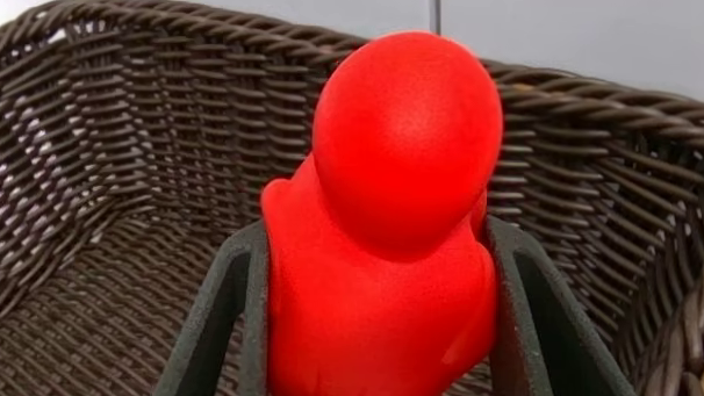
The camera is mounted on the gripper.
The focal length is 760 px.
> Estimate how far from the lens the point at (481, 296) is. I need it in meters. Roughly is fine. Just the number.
0.11
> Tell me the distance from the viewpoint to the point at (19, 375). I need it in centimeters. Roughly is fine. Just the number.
28
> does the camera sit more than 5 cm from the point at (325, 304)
yes
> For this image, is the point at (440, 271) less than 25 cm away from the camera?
yes
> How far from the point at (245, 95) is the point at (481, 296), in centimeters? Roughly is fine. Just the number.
21
